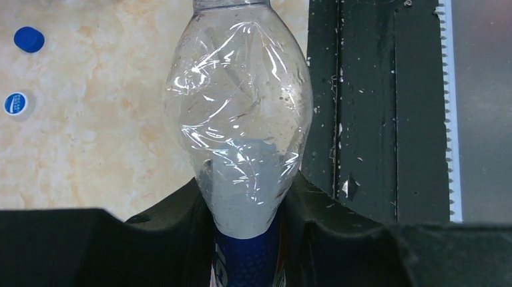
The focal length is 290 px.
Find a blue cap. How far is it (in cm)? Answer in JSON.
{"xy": [27, 38], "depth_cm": 34.8}
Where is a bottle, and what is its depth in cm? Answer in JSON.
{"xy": [237, 90], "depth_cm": 8.8}
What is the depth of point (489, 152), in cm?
30.8
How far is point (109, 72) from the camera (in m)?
0.348
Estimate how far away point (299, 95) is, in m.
0.093
